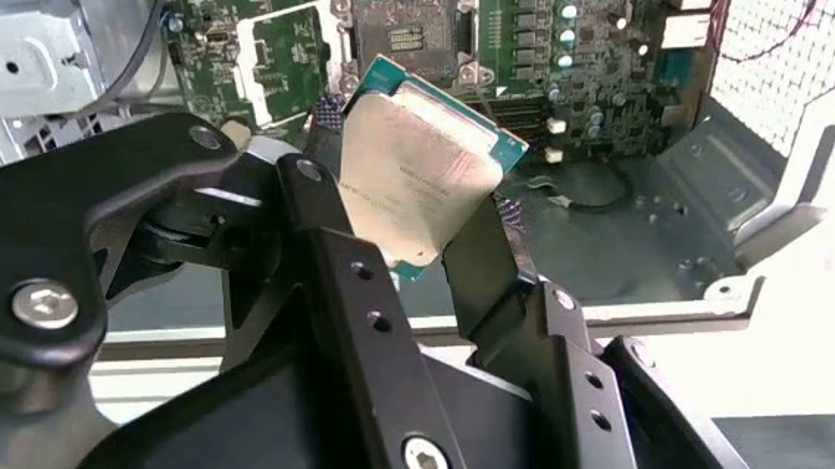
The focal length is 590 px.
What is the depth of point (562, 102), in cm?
35.8
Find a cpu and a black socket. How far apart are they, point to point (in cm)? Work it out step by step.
Cpu: at (416, 172), depth ≈ 14.4 cm
Black socket: at (410, 15), depth ≈ 33.3 cm
Difference across the image ≈ 10.6 cm
Depth difference = 33.3 − 14.4 = 18.9 cm
Distance = √(difference across the image² + depth difference²) = √(10.6² + 18.9²) = 21.7 cm
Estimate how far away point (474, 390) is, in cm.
8.7
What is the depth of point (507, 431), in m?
0.083
